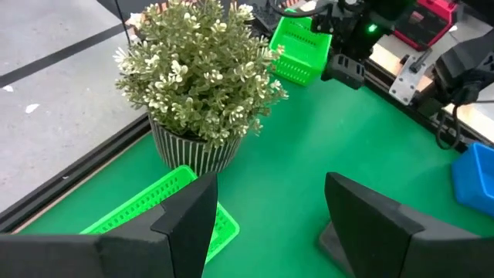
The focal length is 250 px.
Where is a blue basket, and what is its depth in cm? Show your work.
Location: (472, 167)
Opposite edges: (473, 144), (473, 207)
Span in pixels = 207 − 144 = 63 px
Real span ≈ 11.5 cm
Depth = focal length × real span / span in pixels = 250 × 11.5 / 63 = 45.6 cm
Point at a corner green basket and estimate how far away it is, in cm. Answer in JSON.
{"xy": [179, 177], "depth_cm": 33.4}
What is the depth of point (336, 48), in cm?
40.8
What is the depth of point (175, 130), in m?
0.277
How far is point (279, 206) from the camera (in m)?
0.388
